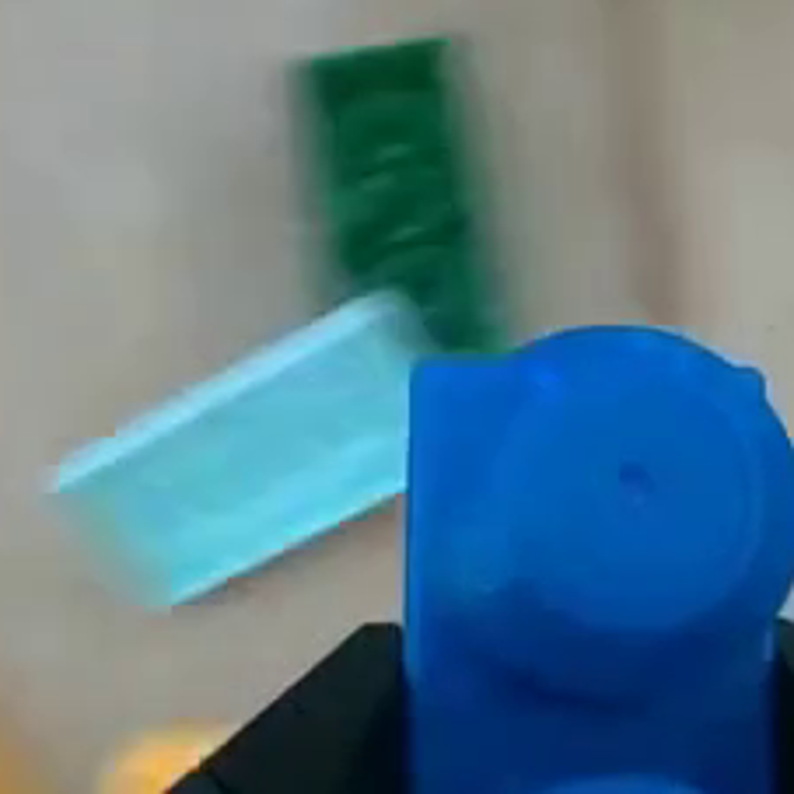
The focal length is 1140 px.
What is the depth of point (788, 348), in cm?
21.7
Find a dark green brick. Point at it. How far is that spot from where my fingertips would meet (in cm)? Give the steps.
Where the fingertips would meet: at (565, 660), depth ≈ 11.0 cm
Dark green brick: at (376, 96), depth ≈ 20.8 cm
Forward = object depth - fingertip depth = 20.8 - 11.0 = 9.8 cm
Right of the fingertips ≈ -2.6 cm
Down from the fingertips ≈ -8.6 cm
Total distance = √(forward² + right² + down²) = √(9.8² + (-2.6)² + (-8.6)²) = 13.3 cm
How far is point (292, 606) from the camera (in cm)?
20.8
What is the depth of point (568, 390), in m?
0.080
